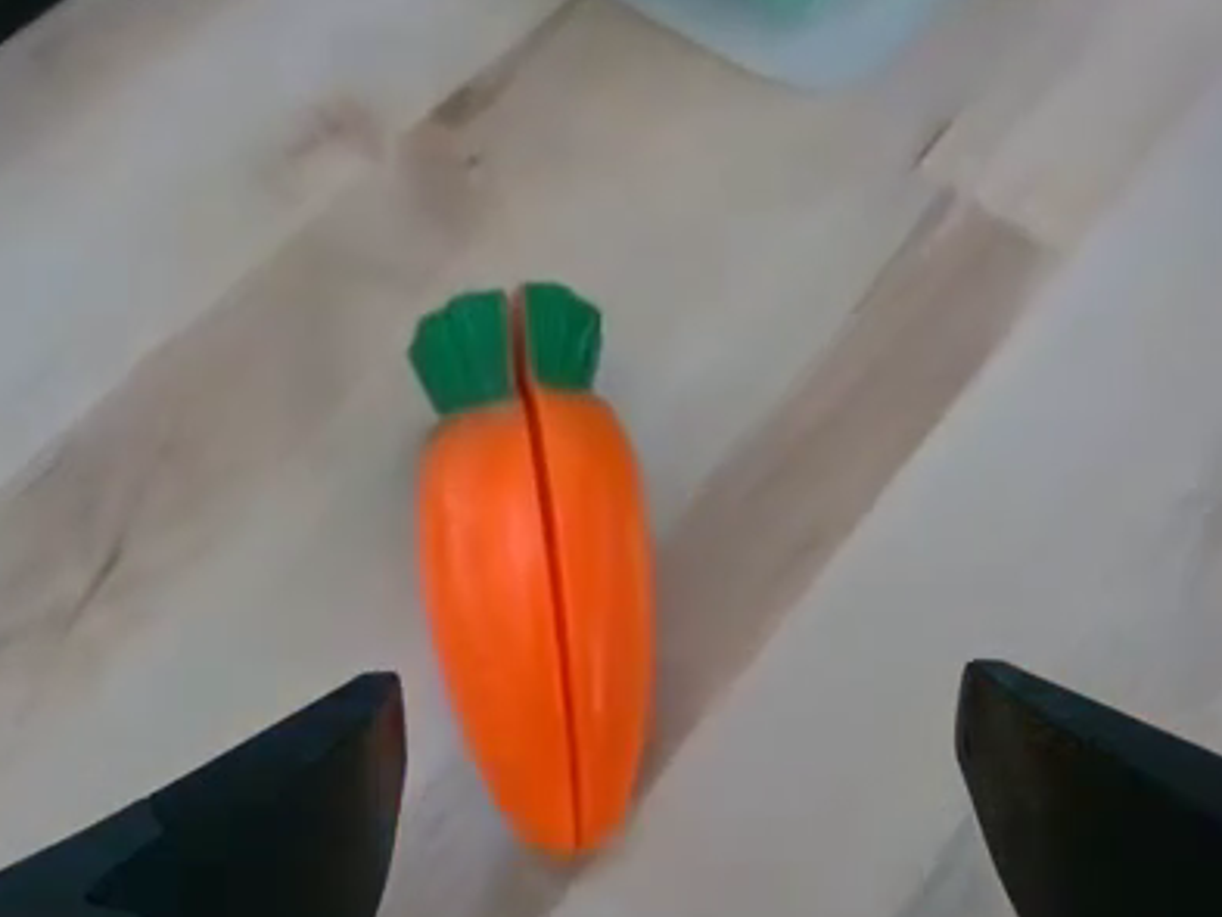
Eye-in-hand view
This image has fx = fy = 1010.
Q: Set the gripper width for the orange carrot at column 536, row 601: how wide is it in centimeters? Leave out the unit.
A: 3.6
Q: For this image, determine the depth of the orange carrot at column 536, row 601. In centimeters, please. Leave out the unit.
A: 14.9
